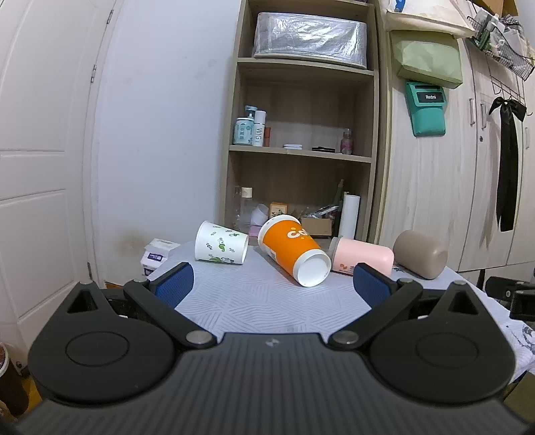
Question: Between the claim that the white patterned worktop at x=268, y=301 is further left than the taupe rounded cup at x=421, y=253 and the claim that the taupe rounded cup at x=421, y=253 is further left than the white patterned worktop at x=268, y=301, which is mistaken, the first claim or the second claim?
Answer: the second claim

Question: Is pulling the white leaf-printed paper cup at x=221, y=247 to the right in the photo a way to move it away from the pink plastic cup at x=363, y=256?
Answer: no

Question: If the white patterned worktop at x=268, y=301 tows the pink plastic cup at x=363, y=256 behind it, which way is the pair heading in the image, right or left?
Answer: left

Question: From the camera's view, which of right or left makes the statement 'the taupe rounded cup at x=421, y=253 lies to the ___ of the white leaf-printed paper cup at x=221, y=247' untrue?
Answer: left

